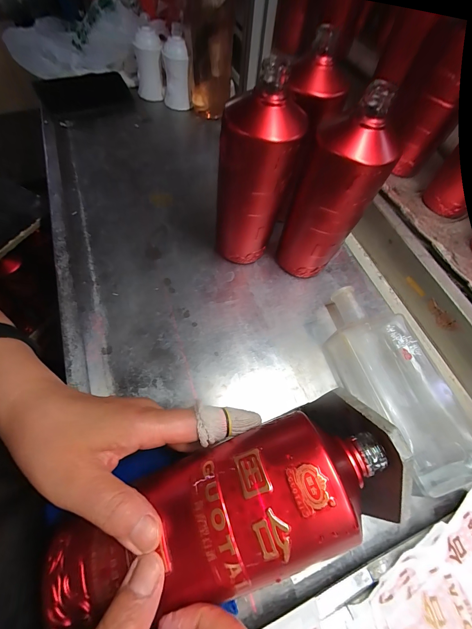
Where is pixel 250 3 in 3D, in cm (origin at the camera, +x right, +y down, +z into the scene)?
(2.5, -55.7, 49.7)

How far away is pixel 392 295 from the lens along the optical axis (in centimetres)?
45.0

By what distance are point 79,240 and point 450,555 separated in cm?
54.6

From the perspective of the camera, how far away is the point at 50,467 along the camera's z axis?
0.156 m

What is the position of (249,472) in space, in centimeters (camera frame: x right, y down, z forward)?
(0.7, 9.3, 16.0)

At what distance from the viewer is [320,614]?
0.704ft

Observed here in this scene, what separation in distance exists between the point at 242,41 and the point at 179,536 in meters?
0.768

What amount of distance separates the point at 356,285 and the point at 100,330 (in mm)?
357

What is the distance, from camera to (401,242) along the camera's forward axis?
42.0 centimetres

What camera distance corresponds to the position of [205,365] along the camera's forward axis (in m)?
0.323

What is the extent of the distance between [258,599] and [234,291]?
1.027 ft

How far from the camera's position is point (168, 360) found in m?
0.320

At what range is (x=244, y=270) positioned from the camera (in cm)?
39.9

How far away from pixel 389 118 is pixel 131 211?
1.720 feet

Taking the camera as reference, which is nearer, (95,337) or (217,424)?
(217,424)

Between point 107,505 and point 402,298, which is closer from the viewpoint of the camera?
point 107,505

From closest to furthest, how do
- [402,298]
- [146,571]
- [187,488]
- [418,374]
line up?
[146,571] < [187,488] < [418,374] < [402,298]

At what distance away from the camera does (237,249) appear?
0.377m

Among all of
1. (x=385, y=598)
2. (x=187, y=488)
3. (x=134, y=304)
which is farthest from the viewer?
(x=134, y=304)

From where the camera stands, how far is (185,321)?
34.5cm

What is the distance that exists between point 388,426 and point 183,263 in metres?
0.311

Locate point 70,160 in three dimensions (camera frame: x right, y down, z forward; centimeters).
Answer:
(-28.0, -26.1, 46.4)

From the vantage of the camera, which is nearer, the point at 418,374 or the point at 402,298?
the point at 418,374
